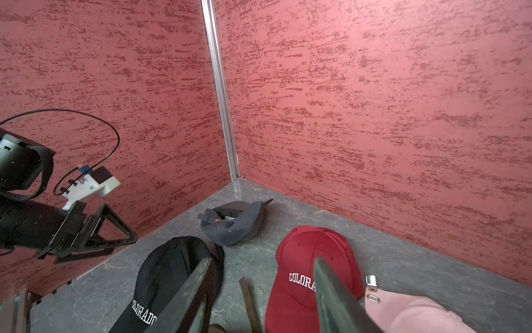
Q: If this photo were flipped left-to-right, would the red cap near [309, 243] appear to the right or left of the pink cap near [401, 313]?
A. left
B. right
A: B
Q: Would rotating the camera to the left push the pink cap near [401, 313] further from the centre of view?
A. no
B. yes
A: B
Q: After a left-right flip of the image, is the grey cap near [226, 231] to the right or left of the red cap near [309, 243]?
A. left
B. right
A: B
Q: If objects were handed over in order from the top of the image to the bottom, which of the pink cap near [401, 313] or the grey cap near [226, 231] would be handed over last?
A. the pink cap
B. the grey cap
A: A
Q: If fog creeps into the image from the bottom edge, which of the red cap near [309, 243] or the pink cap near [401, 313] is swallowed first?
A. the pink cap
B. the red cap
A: A
